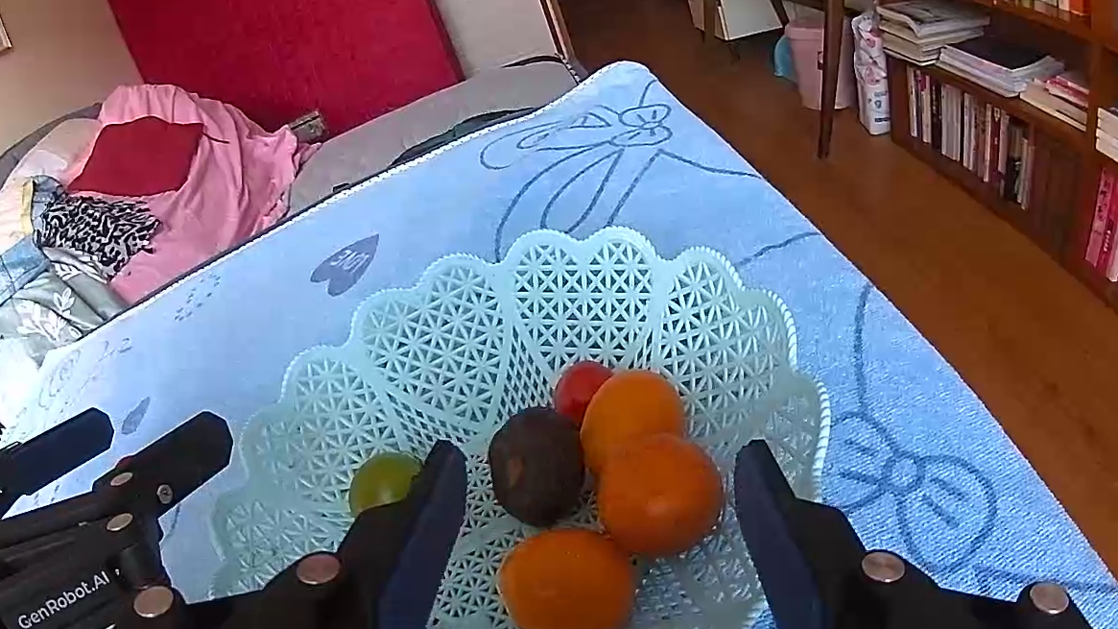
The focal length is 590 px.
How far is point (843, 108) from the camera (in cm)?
197.3
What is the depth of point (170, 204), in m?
1.30
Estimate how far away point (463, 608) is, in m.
0.19
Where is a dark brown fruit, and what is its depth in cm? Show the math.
Pixel: (535, 454)
Endpoints: (491, 474), (582, 460)
Apparent size = √((582 − 491)² + (474 − 460)²) = 92 px
Physical size ≈ 3.3 cm
Depth = focal length × physical size / apparent size = 590 × 3.3 / 92 = 21.2 cm
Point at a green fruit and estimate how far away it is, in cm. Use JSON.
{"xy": [386, 475], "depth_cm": 20.6}
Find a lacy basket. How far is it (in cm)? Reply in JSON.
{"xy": [439, 358], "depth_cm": 26.4}
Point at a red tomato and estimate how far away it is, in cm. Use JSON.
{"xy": [578, 385], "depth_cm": 23.1}
